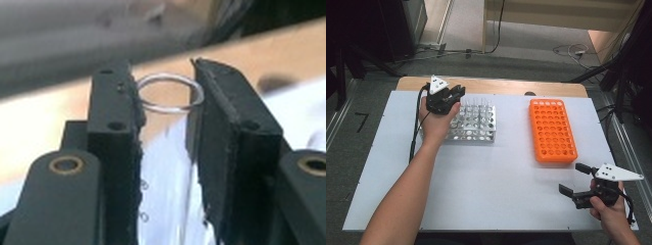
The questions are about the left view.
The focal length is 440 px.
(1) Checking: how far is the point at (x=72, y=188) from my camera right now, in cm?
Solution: 6.7 cm
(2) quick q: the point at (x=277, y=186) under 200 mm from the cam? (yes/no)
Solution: Yes
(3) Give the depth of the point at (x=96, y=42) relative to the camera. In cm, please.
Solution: 173.4 cm
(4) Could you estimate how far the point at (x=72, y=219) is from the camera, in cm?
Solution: 6.1 cm
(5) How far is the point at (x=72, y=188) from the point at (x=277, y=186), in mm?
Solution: 34 mm
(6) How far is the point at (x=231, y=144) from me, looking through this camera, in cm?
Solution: 8.2 cm
